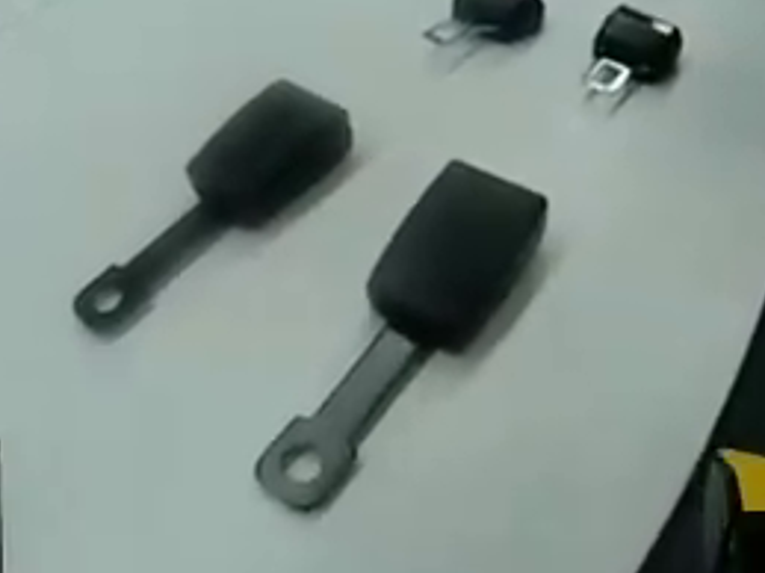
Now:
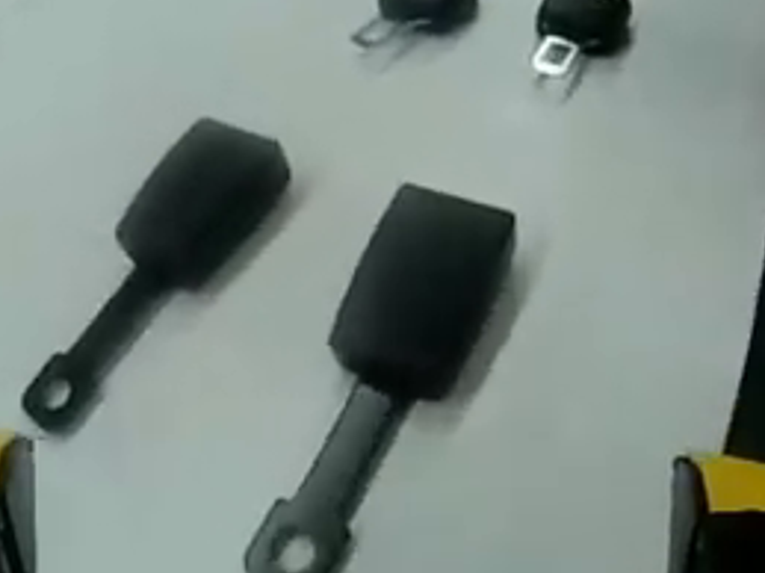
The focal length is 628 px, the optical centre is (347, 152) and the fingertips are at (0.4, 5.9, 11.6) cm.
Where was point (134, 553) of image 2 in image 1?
[155, 450]
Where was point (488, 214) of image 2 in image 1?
[524, 195]
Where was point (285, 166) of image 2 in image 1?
[349, 133]
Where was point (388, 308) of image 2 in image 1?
[422, 264]
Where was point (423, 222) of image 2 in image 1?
[465, 195]
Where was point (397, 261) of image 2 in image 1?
[437, 224]
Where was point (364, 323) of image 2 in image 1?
[399, 274]
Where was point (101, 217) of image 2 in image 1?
[174, 154]
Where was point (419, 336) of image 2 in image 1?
[447, 292]
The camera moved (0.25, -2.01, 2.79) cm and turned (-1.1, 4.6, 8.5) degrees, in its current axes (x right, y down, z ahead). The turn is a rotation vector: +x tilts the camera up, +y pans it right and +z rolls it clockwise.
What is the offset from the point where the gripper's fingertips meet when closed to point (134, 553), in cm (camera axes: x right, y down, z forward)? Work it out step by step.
In image 1: (155, 450)
Lens distortion: too large to triangulate
Depth ≈ 17.0 cm
Right of the camera ≈ -7.1 cm
Down from the camera ≈ 13.4 cm
From the fingertips = (right, down, depth) - fingertips = (-7.1, 13.4, 17.0) - (0.4, 5.9, 11.6) = (-7.5, 7.5, 5.4) cm
If I closed now, would that point be between the fingertips? no
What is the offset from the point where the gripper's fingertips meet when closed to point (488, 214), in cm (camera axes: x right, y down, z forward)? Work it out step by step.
In image 1: (524, 195)
Lens distortion: small
With the camera's turn undone = (524, 195) rotated by (1.1, -4.6, -8.5) degrees = (474, 160)
Shift in y = 160 - 214 = -54 px
Pixels from centre = 160 - 152 = 8 px
Depth = (focal length * move down - pixels from centre * move ahead) / shift = (628 * (-2.01) - 8 * 2.79) / (-54) = (-1262.28 - 22.32) / (-54) = -1284.6 / (-54) = 23.8 cm
Right of the camera = (x - centre x) * depth / focal length = (488 - 347) * 23.8 / 628 = 5.3 cm
Down from the camera = (y - centre y) * depth / focal length = (214 - 152) * 23.8 / 628 = 2.3 cm
From the fingertips = (right, down, depth) - fingertips = (5.3, 2.3, 23.8) - (0.4, 5.9, 11.6) = (4.9, -3.6, 12.2) cm
If I closed now, would that point be between the fingertips? no
